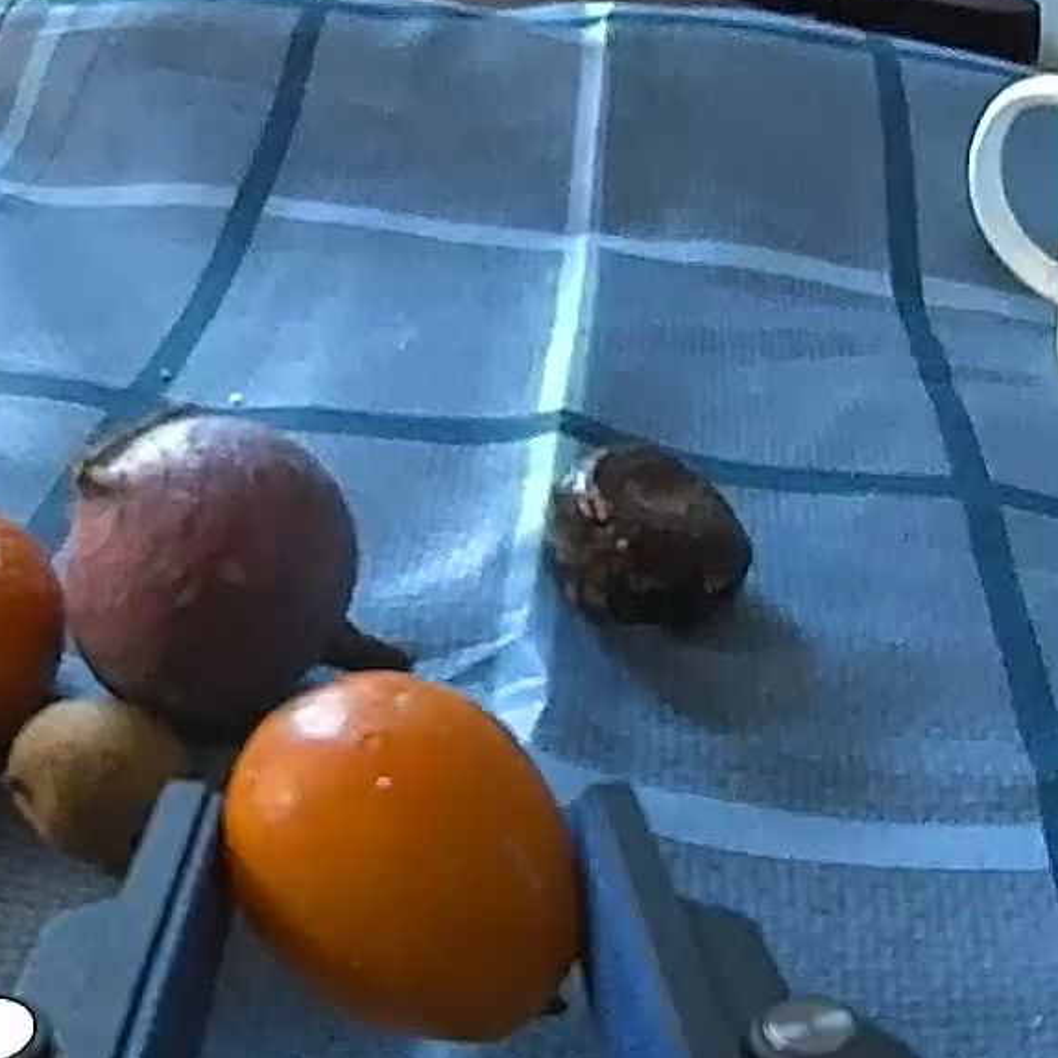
[INFO] the dark round fruit located at (643,541) width across: 3.8cm.
[INFO] the orange located at (397,842) est. width: 4.0cm.
[INFO] farther from camera (the dark round fruit located at (643,541) vs the orange located at (397,842)): The dark round fruit.
